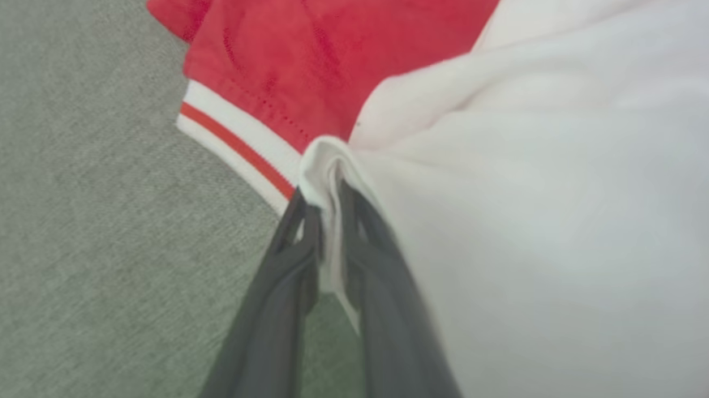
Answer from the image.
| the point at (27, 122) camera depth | 0.152 m |
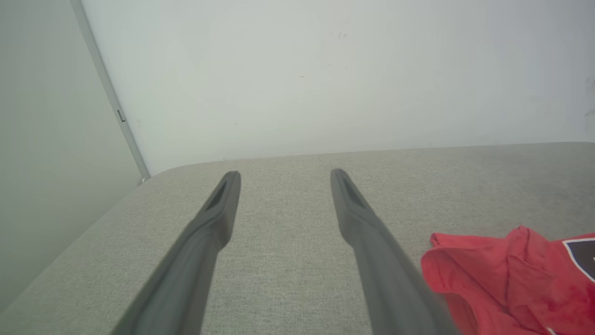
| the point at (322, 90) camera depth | 0.644 m |
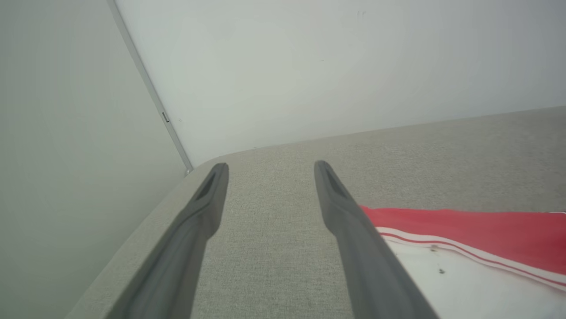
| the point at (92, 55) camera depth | 0.542 m |
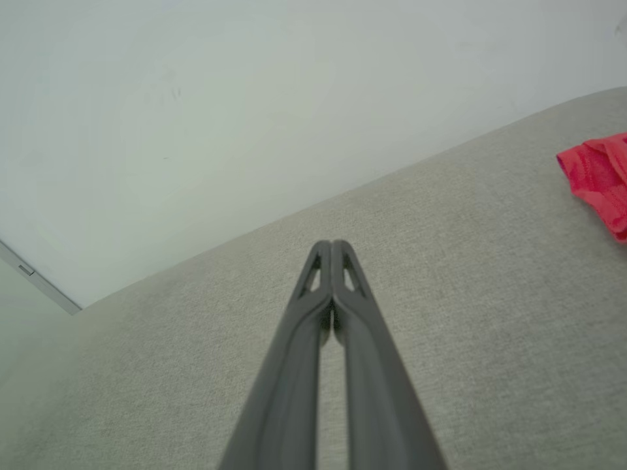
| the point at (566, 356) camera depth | 0.172 m |
